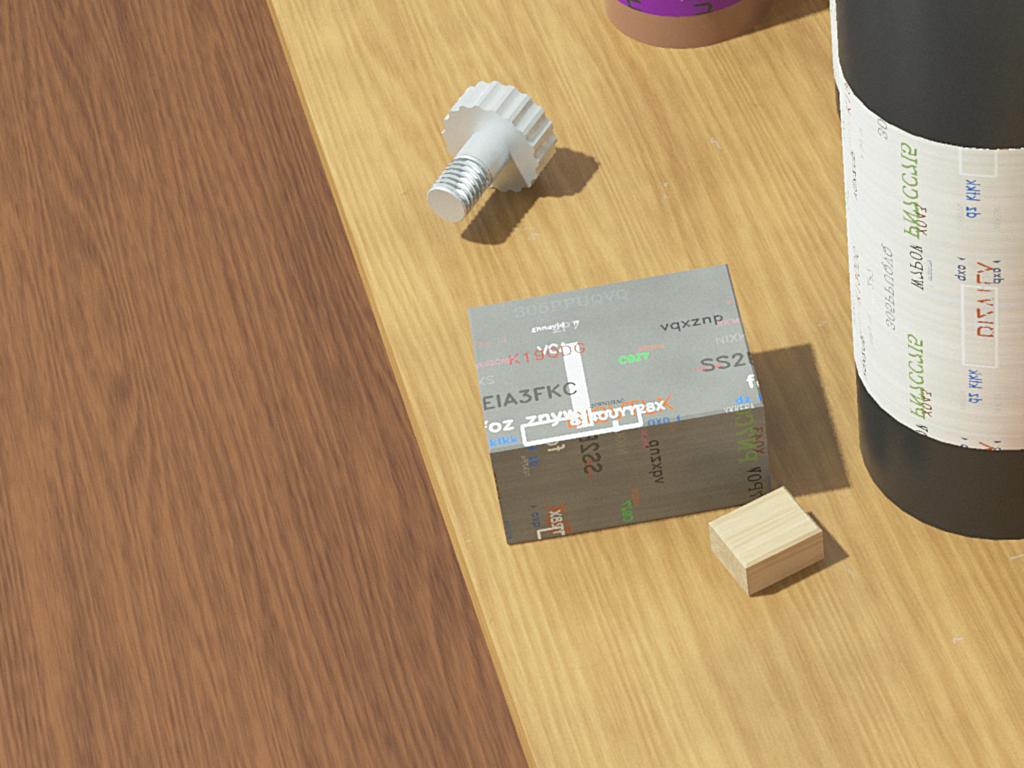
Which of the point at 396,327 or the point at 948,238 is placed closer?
the point at 948,238

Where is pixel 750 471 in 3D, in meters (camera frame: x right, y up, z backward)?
(0.073, -0.027, -0.846)

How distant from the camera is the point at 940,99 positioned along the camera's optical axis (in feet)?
2.356

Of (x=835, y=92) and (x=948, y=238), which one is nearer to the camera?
(x=948, y=238)

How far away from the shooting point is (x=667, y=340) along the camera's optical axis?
2.788 feet

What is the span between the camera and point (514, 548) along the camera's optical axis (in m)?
0.856

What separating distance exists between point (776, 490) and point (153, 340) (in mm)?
1351

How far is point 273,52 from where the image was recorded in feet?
7.796

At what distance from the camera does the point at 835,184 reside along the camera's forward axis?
37.58 inches

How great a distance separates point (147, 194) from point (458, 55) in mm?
1265

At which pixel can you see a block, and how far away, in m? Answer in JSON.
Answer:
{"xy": [766, 540], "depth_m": 0.826}

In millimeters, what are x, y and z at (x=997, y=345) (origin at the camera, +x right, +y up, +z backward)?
(136, 11, -775)

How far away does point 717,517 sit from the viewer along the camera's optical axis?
854 mm

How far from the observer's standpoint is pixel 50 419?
6.870 ft

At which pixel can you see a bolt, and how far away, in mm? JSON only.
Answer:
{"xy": [490, 147], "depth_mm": 952}

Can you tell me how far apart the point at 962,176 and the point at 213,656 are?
1.243m

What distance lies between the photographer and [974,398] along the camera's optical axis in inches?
31.20

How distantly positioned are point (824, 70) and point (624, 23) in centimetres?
7.8

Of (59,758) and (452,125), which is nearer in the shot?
(452,125)
